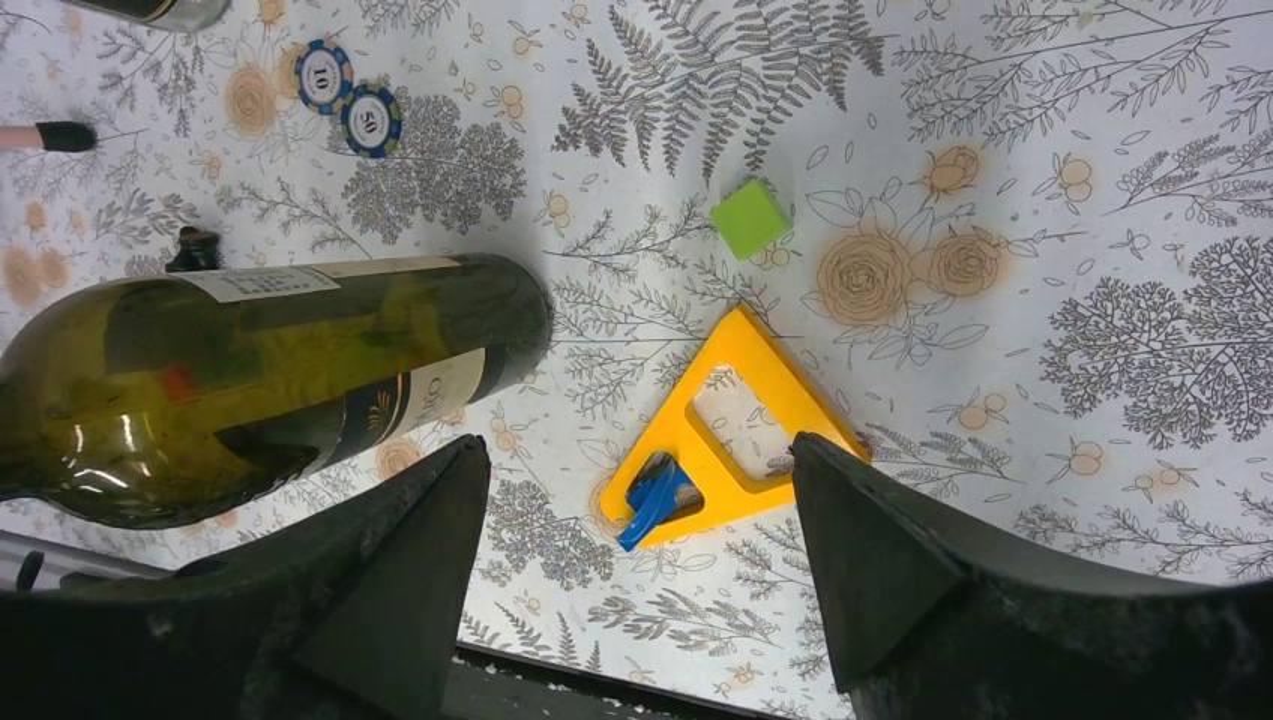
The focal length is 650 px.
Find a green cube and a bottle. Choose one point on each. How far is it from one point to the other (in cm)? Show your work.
Green cube: pixel (749, 218), depth ≈ 27.7 cm
Bottle: pixel (200, 383), depth ≈ 17.0 cm
Offset in the image plane ≈ 17.7 cm
Depth offset = 27.7 − 17.0 = 10.7 cm
Total distance = √(offset in the image plane² + depth offset²) = √(17.7² + 10.7²) = 20.7 cm
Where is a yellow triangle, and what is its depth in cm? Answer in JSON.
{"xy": [740, 345], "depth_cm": 29.9}
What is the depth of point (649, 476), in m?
0.338
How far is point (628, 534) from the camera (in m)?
0.305
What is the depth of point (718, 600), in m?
0.346
